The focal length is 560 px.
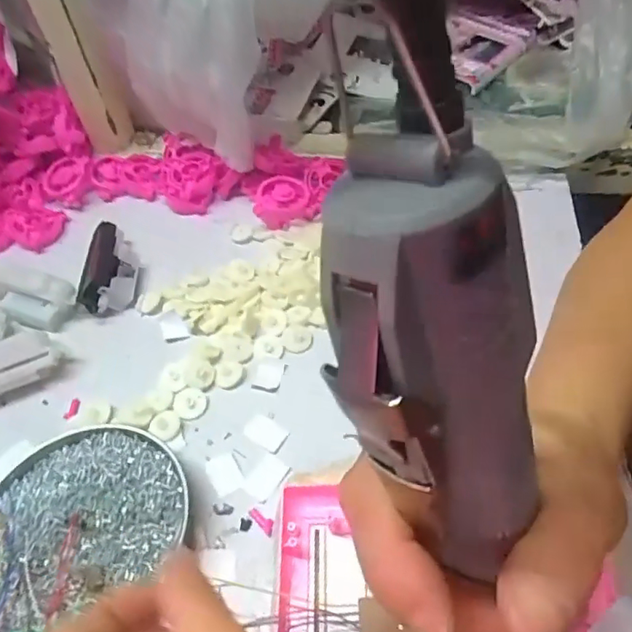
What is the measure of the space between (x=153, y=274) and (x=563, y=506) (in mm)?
432

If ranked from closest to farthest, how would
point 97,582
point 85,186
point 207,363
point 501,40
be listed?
point 97,582 < point 207,363 < point 85,186 < point 501,40

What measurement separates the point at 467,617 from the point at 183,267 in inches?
15.96

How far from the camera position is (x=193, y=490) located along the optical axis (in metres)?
0.367

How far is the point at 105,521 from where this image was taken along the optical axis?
34.3cm

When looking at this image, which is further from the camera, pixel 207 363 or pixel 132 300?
pixel 132 300

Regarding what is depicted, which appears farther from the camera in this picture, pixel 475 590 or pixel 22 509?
pixel 22 509

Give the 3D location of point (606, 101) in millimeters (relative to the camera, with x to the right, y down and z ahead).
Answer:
(273, -201, 527)

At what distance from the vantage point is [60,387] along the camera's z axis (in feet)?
1.441

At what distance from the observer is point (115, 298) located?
0.478 meters

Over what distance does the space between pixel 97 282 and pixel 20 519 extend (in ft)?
0.649

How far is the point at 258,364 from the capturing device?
0.429 meters

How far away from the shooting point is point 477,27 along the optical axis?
2.271ft

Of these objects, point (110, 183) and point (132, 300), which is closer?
point (132, 300)

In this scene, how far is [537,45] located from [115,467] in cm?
67.0

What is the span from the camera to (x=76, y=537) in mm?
338

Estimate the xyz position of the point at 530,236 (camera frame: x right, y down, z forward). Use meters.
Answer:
(0.197, -0.073, 0.516)

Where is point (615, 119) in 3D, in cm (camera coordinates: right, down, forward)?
(28.5, -18.7, 53.4)

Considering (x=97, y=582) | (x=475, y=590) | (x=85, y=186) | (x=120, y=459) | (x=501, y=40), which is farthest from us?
(x=501, y=40)

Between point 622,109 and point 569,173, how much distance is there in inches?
2.82

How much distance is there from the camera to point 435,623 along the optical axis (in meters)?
0.133

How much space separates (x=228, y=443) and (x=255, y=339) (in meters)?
0.087

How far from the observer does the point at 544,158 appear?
1.715 feet
